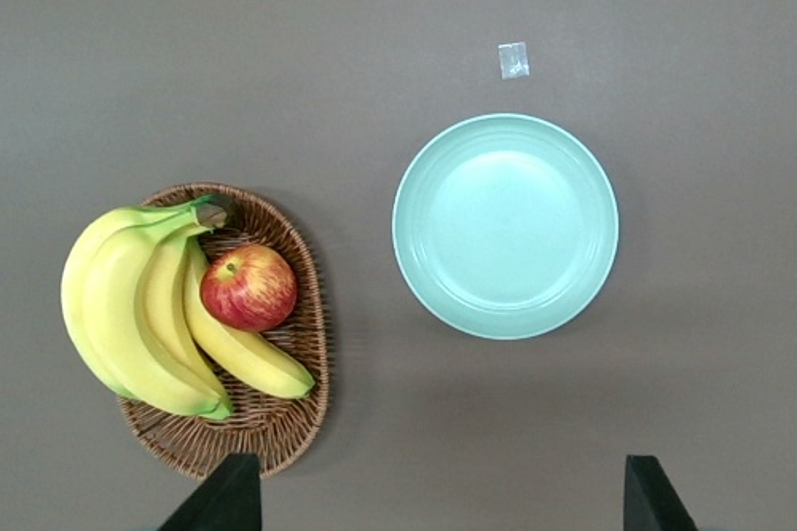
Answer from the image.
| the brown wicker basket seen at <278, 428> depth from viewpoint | 23.0 inches |
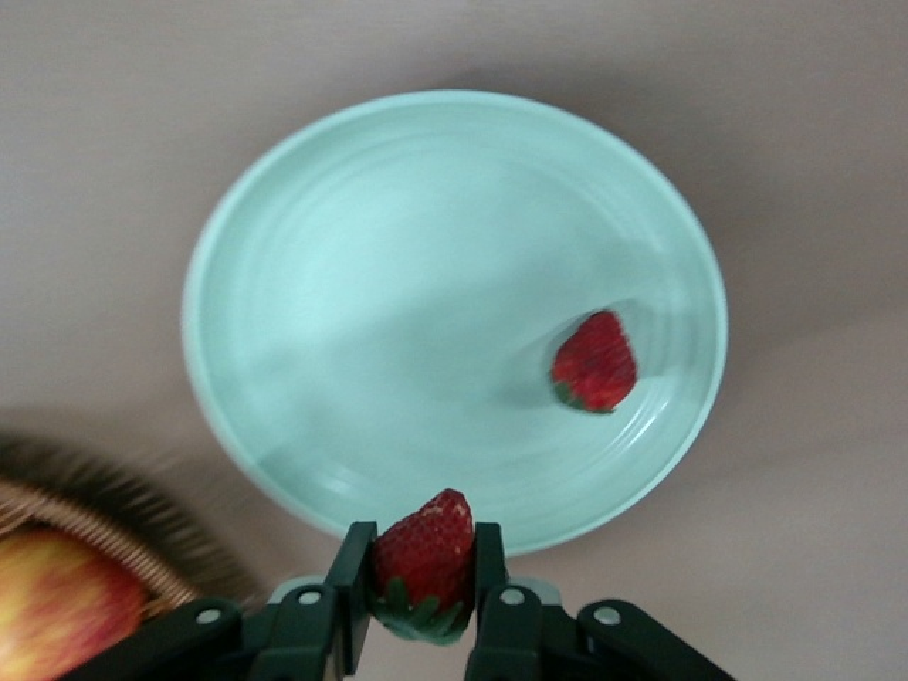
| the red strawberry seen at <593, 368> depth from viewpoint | 8.0 inches |
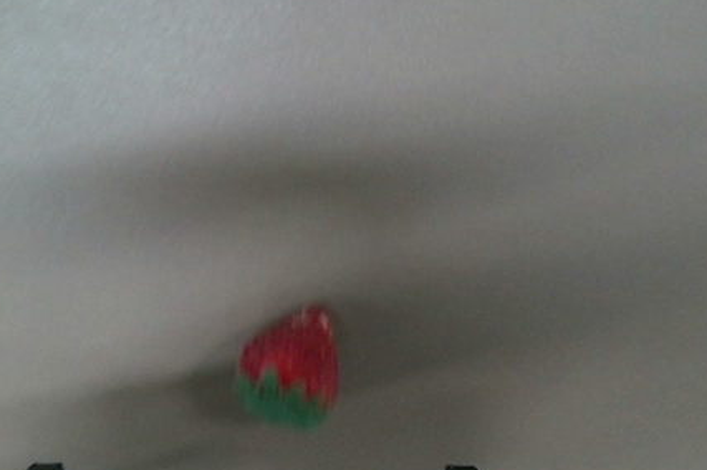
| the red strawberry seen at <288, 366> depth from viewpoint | 7.1 inches |
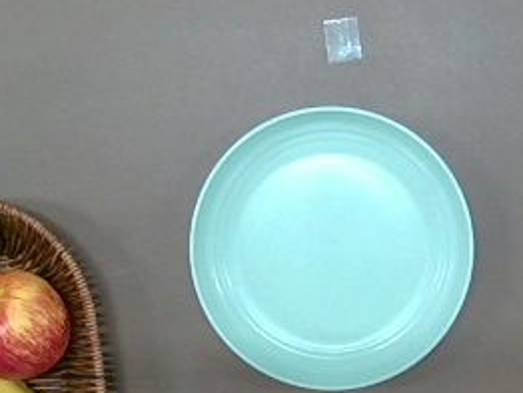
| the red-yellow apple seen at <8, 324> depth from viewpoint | 20.1 inches |
